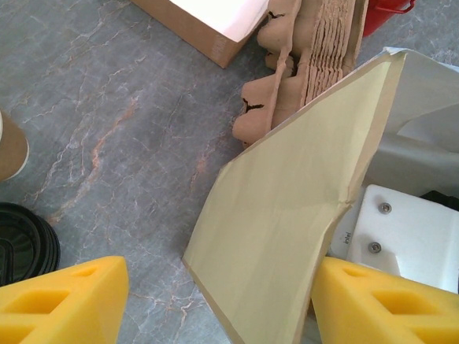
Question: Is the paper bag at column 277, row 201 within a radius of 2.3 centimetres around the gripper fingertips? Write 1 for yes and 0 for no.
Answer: 0

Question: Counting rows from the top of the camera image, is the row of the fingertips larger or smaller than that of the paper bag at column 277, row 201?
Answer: larger

